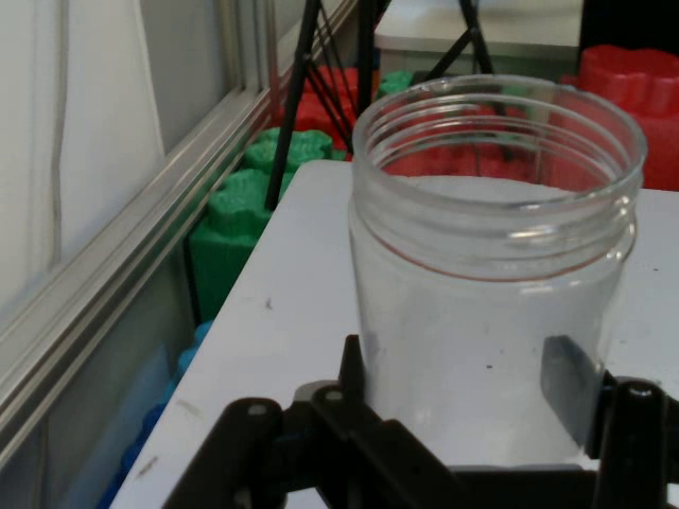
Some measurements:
**Estimate the camera's range to the surface at (598, 50). No need to be exact. Say it as you would aloud.**
eighty-three centimetres

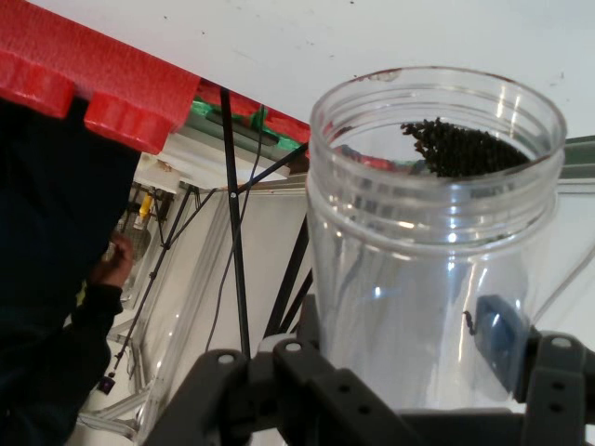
**Estimate the camera's range to the surface at (164, 116). No need to be exact. Say it as you would aloud.**
eighty-two centimetres

